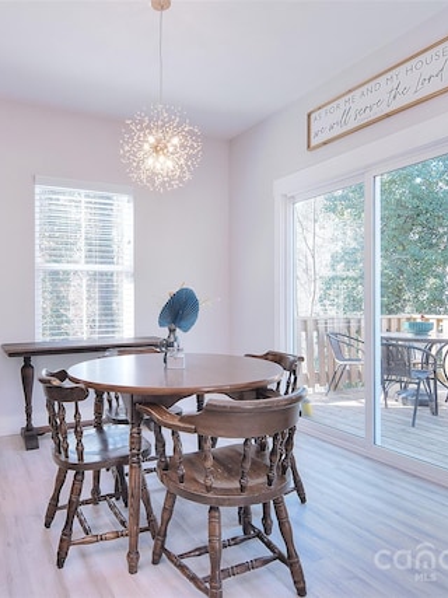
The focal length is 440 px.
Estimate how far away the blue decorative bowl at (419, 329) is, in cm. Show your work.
Edges: (405, 326), (434, 326)
Actual size ≈ 19.7 cm
Size in the image = 434 - 405 = 29 px
Depth = focal length · actual size / size in the image = 440 · 19.7 / 29 = 298.9 cm
